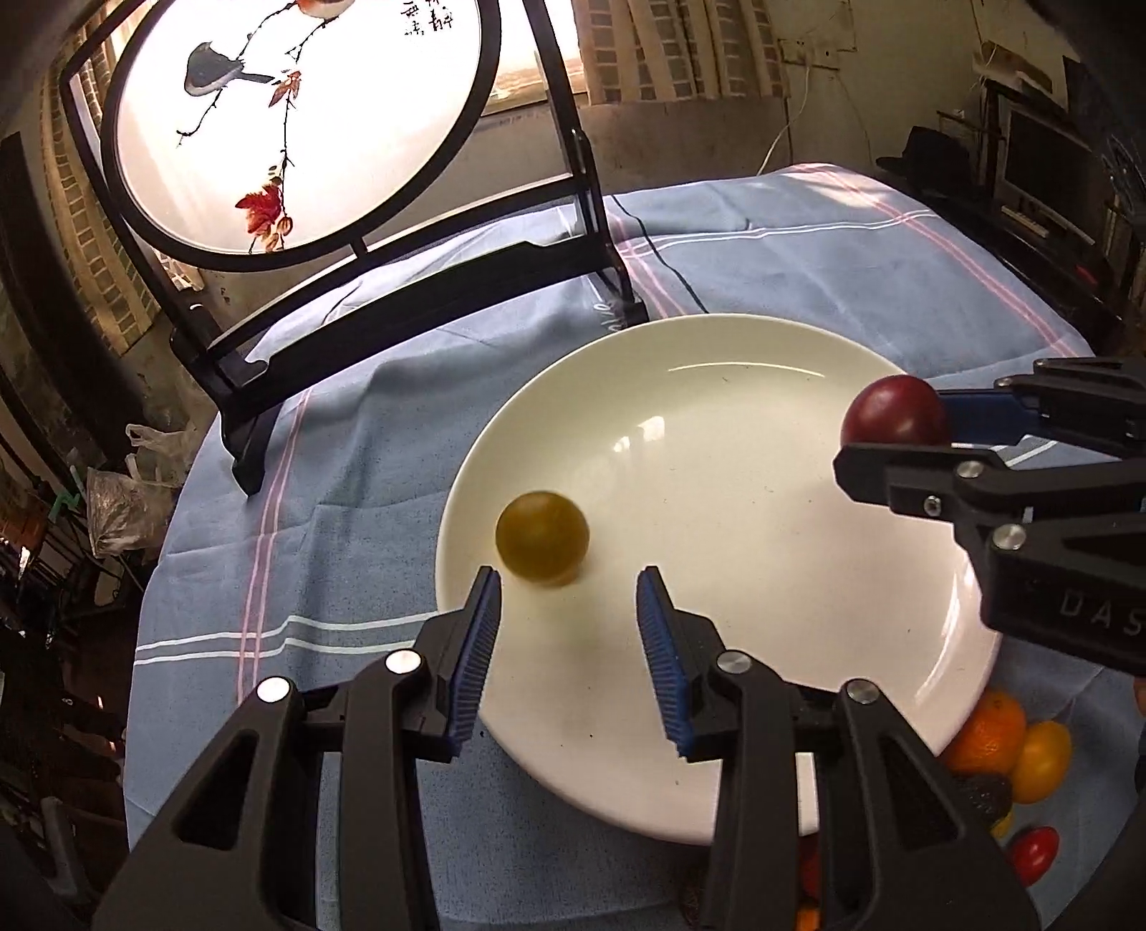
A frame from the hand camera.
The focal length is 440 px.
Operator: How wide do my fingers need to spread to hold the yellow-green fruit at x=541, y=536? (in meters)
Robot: My estimate is 0.039 m.
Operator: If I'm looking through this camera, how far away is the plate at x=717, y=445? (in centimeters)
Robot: The plate at x=717, y=445 sits about 21.8 cm away.
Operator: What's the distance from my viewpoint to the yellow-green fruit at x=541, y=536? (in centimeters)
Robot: Approximately 16.9 cm.
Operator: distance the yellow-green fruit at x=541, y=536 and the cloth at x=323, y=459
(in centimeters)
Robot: About 21.0 cm, straight-line.
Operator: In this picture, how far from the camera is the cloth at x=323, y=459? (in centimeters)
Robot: Somewhere near 28.9 cm.
